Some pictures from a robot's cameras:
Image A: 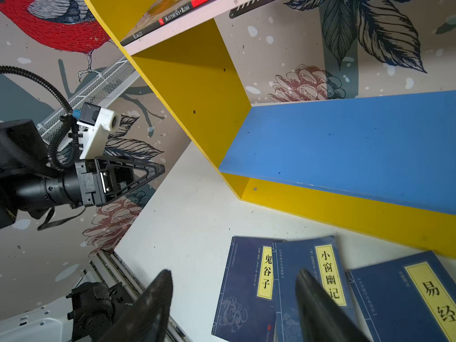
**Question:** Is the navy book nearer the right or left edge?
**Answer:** right

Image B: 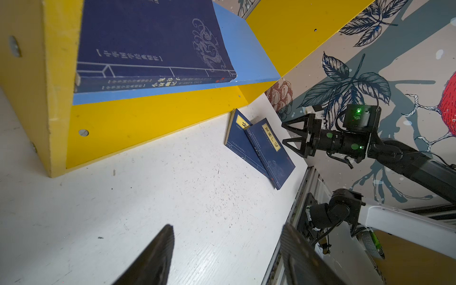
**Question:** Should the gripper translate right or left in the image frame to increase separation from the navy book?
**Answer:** right

